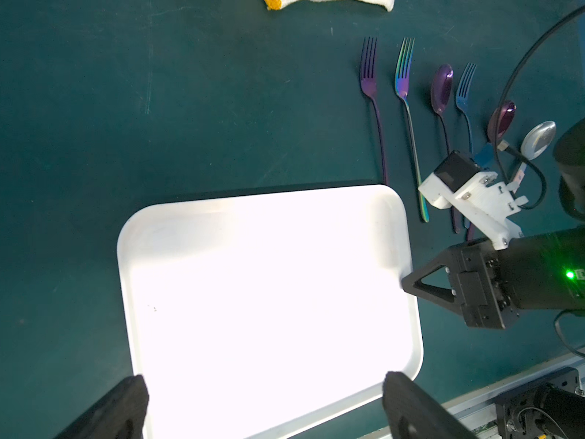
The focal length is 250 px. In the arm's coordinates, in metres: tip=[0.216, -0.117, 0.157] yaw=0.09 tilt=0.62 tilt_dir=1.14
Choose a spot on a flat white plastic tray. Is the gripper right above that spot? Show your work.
Flat white plastic tray: at (261, 284)
Going straight down, the gripper lands at: (214, 302)
Offset right in the image ≈ 0.045 m
Offset up in the image ≈ 0.014 m
Image right, in the arm's axes = (cos(yaw), sin(yaw)) = (cos(0.09), sin(0.09)) = (0.996, 0.090)
Image up, in the arm's axes = (-sin(yaw), cos(yaw)) = (-0.090, 0.996)
Move = offset right × image right + offset up × image up = 0.045 × (0.996, 0.090) + 0.014 × (-0.090, 0.996) = (0.044, 0.018) m
Target = tip + move = (0.216, -0.117) + (0.044, 0.018) = (0.260, -0.099) m
Distance to move = √(0.044² + 0.018²) = 0.048 m
Lined up (within 0.02 m)? 0.048 ≥ 0.02, so no
